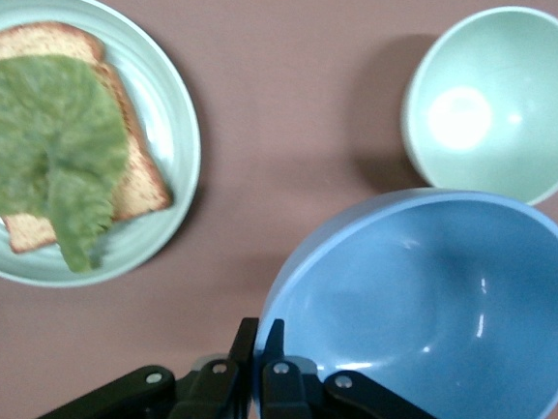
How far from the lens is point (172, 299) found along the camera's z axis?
305mm

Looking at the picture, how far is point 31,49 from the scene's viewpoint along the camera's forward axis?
9.69 inches

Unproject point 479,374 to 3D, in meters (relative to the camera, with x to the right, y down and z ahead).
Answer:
(0.092, 0.075, 0.168)

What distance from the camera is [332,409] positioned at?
0.348ft

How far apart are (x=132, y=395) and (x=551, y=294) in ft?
0.511

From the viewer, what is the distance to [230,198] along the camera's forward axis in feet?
0.973

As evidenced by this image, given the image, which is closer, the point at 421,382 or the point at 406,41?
the point at 421,382

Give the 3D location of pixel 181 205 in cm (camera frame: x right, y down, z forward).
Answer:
(-7.0, -0.3, 27.0)

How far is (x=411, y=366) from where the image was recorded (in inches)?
7.30

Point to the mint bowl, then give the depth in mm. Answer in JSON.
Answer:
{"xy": [500, 102], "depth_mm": 290}

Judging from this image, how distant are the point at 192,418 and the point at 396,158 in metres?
0.260

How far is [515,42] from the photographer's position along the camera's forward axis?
262 mm

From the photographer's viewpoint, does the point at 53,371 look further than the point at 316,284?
Yes

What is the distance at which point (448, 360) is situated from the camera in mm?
179

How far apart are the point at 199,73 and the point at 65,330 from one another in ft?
0.755

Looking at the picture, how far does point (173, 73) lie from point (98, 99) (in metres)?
0.051

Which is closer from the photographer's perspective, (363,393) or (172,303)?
(363,393)

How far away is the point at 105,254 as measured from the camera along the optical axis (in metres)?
0.284
